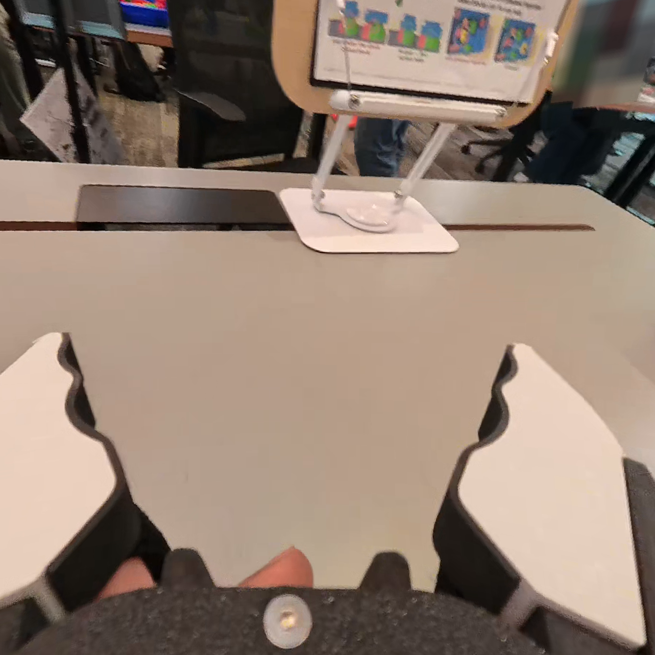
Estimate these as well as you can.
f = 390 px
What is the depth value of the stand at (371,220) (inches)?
21.8 in
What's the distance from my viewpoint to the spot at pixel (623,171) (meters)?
2.980 m
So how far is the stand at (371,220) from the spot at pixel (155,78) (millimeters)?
3649 mm
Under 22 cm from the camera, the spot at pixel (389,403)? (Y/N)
N
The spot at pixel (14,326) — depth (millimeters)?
303 mm
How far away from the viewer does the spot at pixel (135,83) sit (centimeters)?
290.0 cm
